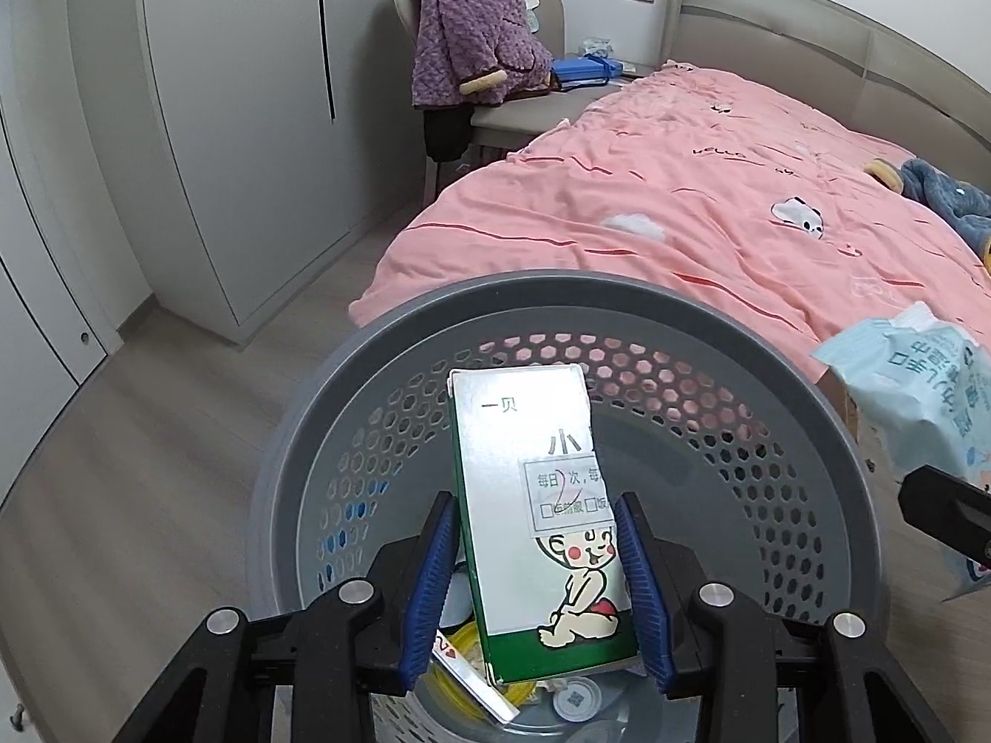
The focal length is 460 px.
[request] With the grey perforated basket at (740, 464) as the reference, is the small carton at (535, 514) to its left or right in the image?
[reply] left
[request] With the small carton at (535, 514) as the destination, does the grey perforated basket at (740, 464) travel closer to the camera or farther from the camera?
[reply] closer
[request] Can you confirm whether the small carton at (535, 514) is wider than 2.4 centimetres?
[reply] yes
